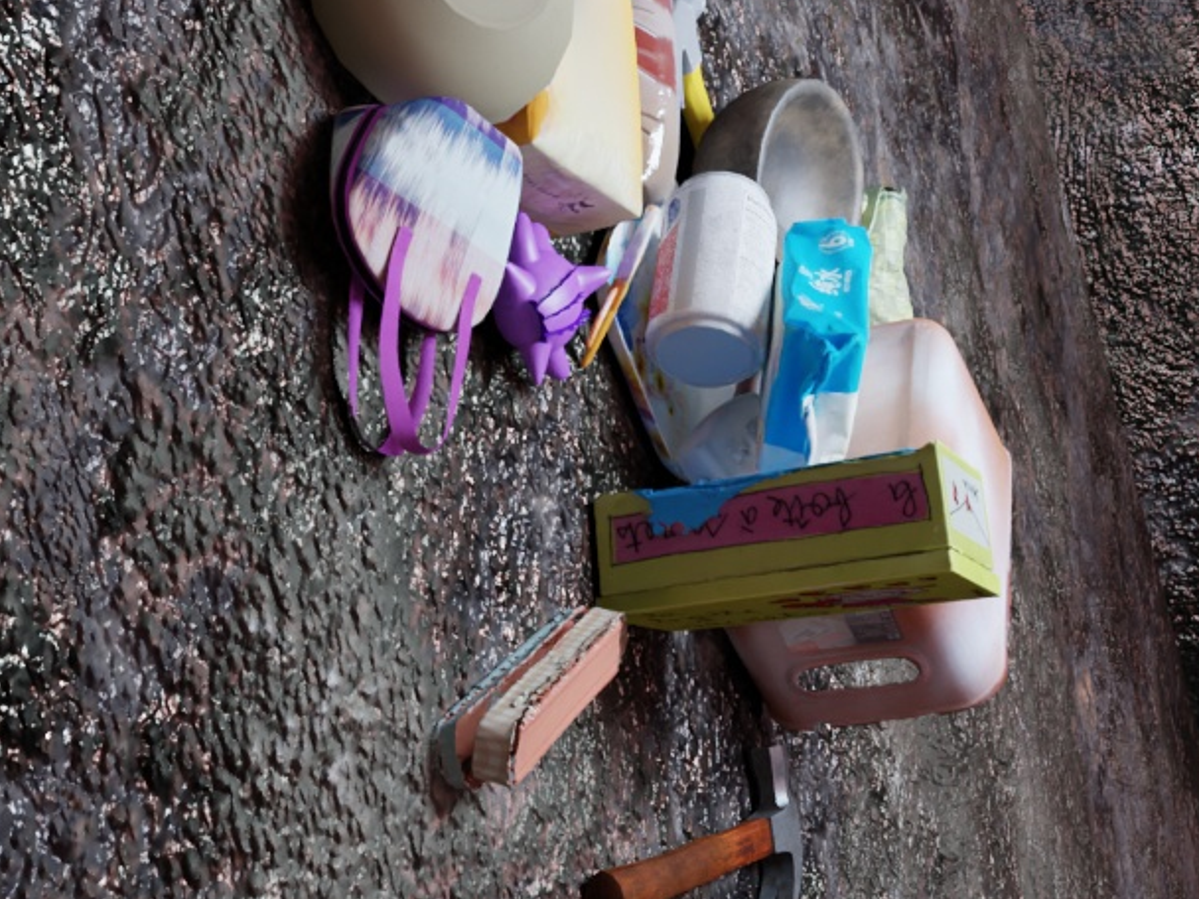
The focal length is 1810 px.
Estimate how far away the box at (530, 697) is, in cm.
94.9
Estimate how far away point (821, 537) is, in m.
1.05
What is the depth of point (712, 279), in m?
1.16
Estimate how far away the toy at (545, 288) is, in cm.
102.0
